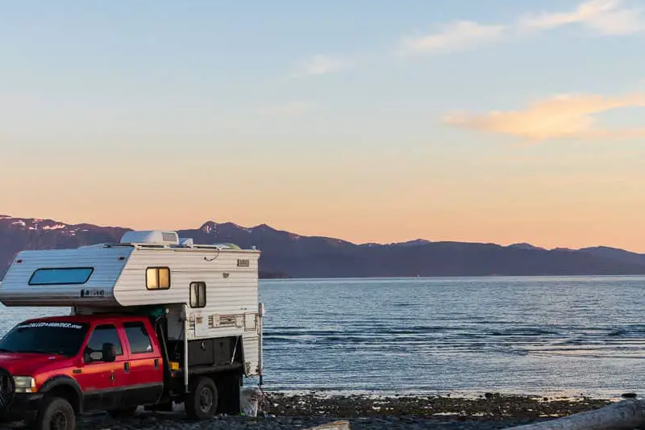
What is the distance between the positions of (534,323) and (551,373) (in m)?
36.1

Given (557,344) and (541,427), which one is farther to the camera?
(557,344)

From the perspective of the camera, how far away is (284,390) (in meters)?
30.8

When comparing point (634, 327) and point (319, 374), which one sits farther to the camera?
point (634, 327)

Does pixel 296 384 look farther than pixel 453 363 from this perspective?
No

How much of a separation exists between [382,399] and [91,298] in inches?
570

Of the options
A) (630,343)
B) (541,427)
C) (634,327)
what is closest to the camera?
(541,427)

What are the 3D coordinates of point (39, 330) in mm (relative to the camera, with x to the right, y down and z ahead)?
(-4710, 1917, 15021)

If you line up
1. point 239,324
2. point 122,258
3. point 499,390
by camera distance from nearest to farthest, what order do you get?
point 122,258 < point 239,324 < point 499,390

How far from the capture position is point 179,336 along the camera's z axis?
681 inches

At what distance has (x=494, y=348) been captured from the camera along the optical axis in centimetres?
4889

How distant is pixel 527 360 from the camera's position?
4246cm

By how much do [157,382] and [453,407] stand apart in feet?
39.1

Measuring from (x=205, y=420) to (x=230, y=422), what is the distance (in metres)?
0.66

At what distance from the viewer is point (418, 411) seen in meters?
24.8

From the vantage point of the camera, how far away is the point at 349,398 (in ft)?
92.1

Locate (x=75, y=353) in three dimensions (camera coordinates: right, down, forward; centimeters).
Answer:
(-395, 222, 1443)

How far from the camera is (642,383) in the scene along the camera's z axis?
3215 centimetres

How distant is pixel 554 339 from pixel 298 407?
1326 inches

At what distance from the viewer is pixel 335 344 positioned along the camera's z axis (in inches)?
2039

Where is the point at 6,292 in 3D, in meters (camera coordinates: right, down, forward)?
(-5.77, 1.41, 16.48)

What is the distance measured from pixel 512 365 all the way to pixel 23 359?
29275 millimetres

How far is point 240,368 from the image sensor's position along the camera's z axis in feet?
61.9
